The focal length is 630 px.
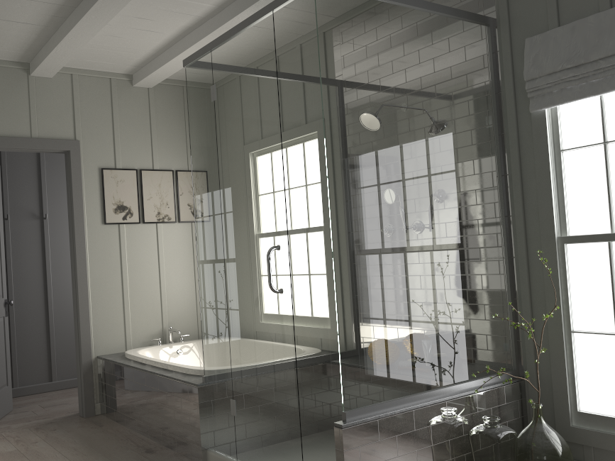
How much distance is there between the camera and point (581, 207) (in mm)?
3154

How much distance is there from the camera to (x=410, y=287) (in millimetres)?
2947

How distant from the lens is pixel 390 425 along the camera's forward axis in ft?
9.01

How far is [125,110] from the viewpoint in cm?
516

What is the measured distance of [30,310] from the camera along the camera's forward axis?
5785 mm

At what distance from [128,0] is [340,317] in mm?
2221

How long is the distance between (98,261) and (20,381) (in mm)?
1736

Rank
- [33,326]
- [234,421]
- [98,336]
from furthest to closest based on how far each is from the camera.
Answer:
1. [33,326]
2. [98,336]
3. [234,421]

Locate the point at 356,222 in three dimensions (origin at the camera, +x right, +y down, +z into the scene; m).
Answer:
(0.21, -0.04, 2.77)

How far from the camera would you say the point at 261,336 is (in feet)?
10.2

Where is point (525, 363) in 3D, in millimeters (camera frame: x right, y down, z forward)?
(1118, 688, 3354)

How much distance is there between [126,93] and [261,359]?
303cm

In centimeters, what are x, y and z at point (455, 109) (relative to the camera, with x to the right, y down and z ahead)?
(74, -61, 324)

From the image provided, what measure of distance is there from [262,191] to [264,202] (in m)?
0.05

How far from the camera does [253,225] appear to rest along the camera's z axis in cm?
314

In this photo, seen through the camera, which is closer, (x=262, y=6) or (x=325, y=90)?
(x=325, y=90)

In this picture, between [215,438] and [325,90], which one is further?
[215,438]

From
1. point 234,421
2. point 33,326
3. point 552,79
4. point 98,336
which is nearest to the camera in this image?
point 552,79

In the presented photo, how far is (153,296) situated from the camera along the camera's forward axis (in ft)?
17.1

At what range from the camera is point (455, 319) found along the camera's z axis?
10.3ft

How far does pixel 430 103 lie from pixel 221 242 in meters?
1.29

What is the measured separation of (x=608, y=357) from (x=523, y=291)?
494 mm

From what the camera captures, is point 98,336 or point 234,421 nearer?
point 234,421
